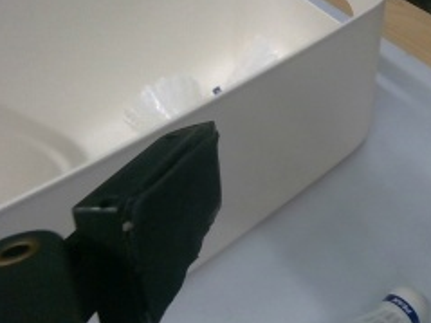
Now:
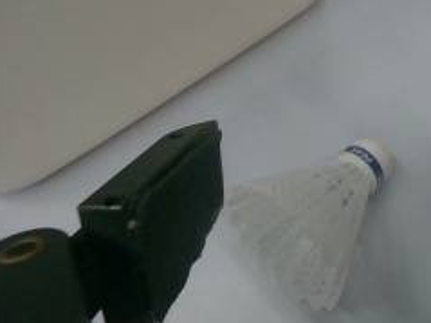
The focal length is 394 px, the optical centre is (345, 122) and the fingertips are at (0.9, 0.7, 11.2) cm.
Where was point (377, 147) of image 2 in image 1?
[413, 294]
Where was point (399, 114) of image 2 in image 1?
[430, 257]
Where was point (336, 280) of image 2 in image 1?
out of view
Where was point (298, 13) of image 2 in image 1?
[345, 160]
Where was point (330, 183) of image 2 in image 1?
out of view
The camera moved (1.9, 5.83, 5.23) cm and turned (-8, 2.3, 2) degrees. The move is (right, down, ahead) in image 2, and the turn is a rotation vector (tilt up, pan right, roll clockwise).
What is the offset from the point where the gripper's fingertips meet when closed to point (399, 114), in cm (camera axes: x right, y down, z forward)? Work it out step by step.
Same point in image 1: (430, 257)
Lens distortion: small
With the camera's turn undone = (430, 257) rotated by (8, -2.3, -2) degrees = (414, 195)
Shift in y = 195 − 114 = 81 px
Pixels from centre = 195 − 122 = 73 px
Depth = (focal length × move down − pixels from centre × move ahead) ÷ shift = (394 × 5.83 − 73 × 5.23) ÷ 81 = (2297.02 − 381.79) ÷ 81 = 1915.23 ÷ 81 = 23.6 cm
Right of the camera = (x − centre x) × depth ÷ focal length = (399 − 345) × 23.6 ÷ 394 = 3.2 cm
Down from the camera = (y − centre y) × depth ÷ focal length = (114 − 122) × 23.6 ÷ 394 = -0.5 cm
From the fingertips = (right, down, depth) − fingertips = (3.2, -0.5, 23.6) − (0.9, 0.7, 11.2) = (2.3, -1.2, 12.4) cm
Between the fingers? no
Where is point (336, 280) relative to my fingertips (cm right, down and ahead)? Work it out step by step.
Same point in image 1: out of view, so can't triangulate
Depth by eye ≈ 18.0 cm
Right of the camera = (x − centre x) × depth ÷ focal length = (336 − 345) × 18.0 ÷ 394 = -0.4 cm
Down from the camera = (y − centre y) × depth ÷ focal length = (280 − 122) × 18.0 ÷ 394 = 7.2 cm
From the fingertips = (right, down, depth) − fingertips = (-0.4, 7.2, 18.0) − (0.9, 0.7, 11.2) = (-1.3, 6.5, 6.8) cm
Between the fingers? no
